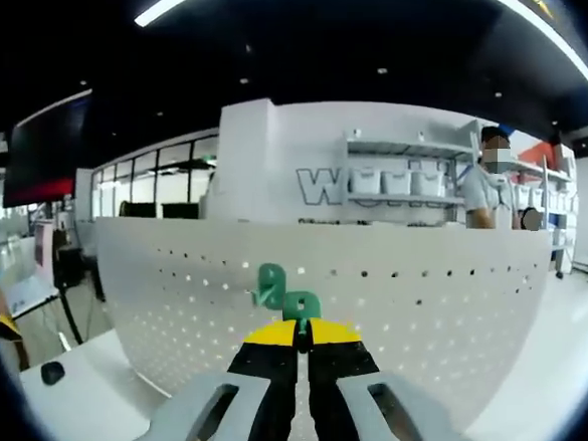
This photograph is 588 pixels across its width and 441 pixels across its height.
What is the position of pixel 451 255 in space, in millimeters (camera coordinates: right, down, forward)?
(132, 30, 142)

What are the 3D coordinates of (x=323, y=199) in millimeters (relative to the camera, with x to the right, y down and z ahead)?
(363, -263, 2637)

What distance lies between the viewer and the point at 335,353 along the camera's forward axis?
0.071 metres

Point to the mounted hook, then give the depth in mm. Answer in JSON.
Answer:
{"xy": [269, 285], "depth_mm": 183}

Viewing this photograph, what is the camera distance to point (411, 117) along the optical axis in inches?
88.12

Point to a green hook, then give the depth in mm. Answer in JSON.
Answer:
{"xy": [301, 306], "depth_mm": 126}

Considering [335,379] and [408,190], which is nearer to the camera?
[335,379]

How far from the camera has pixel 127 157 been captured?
401.9cm

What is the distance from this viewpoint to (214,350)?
0.211 metres

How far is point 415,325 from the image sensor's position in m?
0.152

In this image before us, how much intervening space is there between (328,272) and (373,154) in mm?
2484

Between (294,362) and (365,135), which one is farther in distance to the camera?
(365,135)

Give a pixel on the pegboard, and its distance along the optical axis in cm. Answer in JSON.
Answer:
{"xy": [429, 303], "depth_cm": 14.8}

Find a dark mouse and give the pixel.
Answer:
[52,373]

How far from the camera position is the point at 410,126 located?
2.260 meters

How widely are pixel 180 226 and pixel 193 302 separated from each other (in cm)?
8.8

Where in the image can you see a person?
(492, 198)

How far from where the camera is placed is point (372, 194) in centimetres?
191.3

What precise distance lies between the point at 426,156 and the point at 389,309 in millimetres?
2659

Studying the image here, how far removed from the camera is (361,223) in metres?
2.521

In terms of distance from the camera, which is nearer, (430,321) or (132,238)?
(430,321)

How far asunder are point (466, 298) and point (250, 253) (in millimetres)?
207
